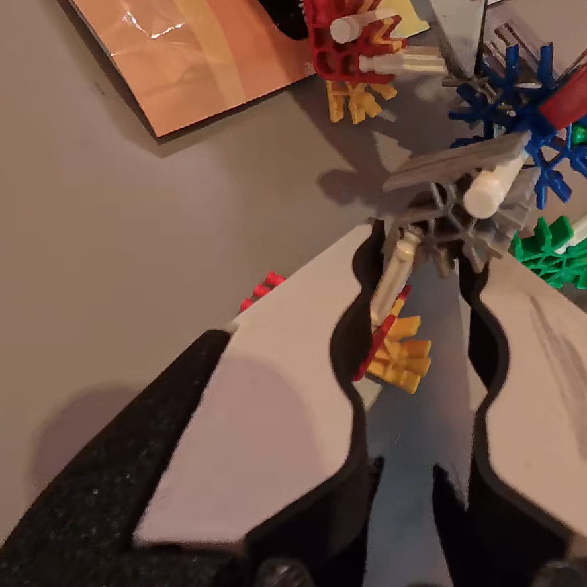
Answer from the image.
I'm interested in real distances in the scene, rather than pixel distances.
(1) how far apart the point at x=337, y=93 and the point at x=571, y=466
Solution: Roughly 11.9 centimetres
(2) Tell me how far into the scene the point at x=184, y=71 sits, measured from the camera.
Solution: Roughly 16.6 centimetres
(3) What is the depth value of the point at x=547, y=96?
Solution: Roughly 9.3 centimetres
(4) depth of the point at x=129, y=574
Solution: Roughly 6.6 centimetres
(5) What's the as-the-crow-flies distance from the point at x=129, y=574 to the point at x=184, y=71?
Solution: Roughly 13.8 centimetres
(6) If you stretched a string from the point at x=37, y=560 straight to the point at x=547, y=96, how long would it be?
Solution: Roughly 10.5 centimetres
(7) For my depth test, please say which of the point at x=337, y=93 and the point at x=37, y=560 is the farther object.
Solution: The point at x=337, y=93
(8) how far away is the point at x=96, y=18 from the camera in this shot
Solution: Roughly 16.4 centimetres
